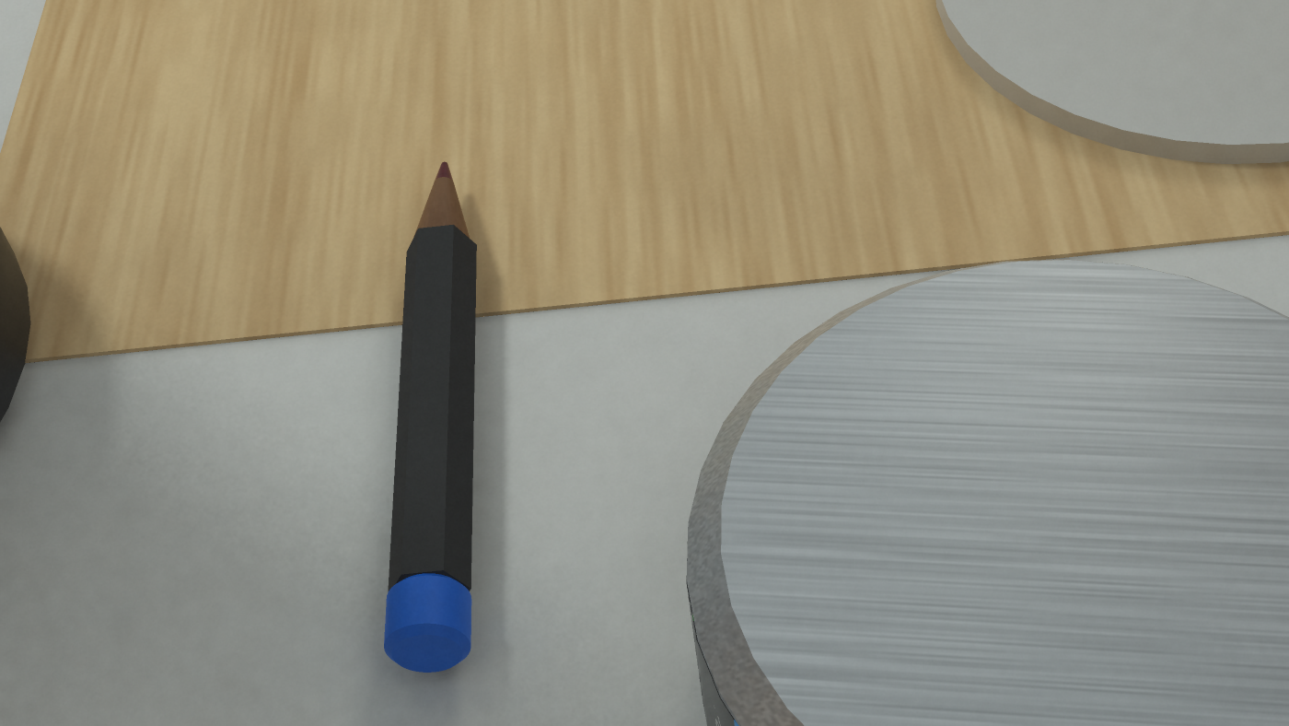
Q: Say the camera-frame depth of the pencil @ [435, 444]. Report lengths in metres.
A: 0.227
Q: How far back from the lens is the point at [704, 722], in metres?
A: 0.208
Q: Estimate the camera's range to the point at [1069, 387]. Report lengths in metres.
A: 0.193
